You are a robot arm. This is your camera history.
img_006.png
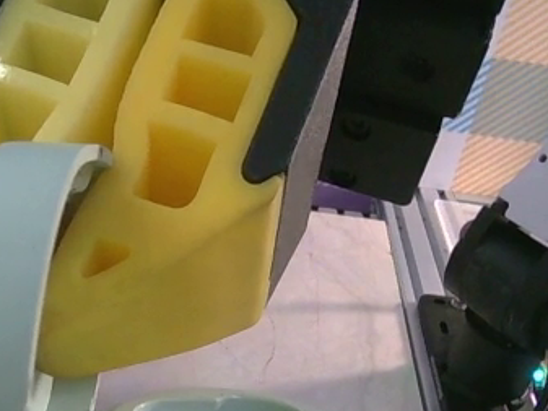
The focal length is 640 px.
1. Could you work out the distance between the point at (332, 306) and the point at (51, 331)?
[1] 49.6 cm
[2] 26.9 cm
[1]
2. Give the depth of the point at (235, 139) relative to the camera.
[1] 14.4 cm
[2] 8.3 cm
[2]
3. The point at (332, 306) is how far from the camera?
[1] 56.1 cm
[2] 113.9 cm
[1]
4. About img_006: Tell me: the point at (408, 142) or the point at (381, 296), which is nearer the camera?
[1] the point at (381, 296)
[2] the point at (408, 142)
[2]
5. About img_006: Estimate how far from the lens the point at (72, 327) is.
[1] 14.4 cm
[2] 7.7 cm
[2]
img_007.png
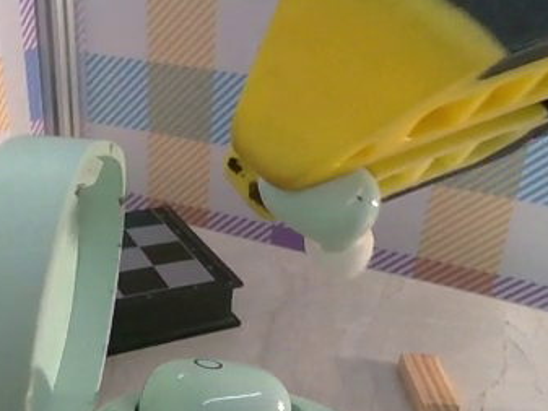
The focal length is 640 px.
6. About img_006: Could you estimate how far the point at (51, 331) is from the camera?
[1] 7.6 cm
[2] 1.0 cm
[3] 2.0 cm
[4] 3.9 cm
[1]
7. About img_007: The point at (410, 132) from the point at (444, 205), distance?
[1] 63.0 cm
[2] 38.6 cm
[1]
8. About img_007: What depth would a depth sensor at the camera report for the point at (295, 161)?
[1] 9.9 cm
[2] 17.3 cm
[1]
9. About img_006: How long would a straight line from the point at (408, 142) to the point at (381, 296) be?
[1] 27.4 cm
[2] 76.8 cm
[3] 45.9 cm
[3]
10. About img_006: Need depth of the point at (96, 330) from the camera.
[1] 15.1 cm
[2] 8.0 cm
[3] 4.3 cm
[2]
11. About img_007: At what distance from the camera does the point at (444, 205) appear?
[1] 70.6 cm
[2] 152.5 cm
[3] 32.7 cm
[1]
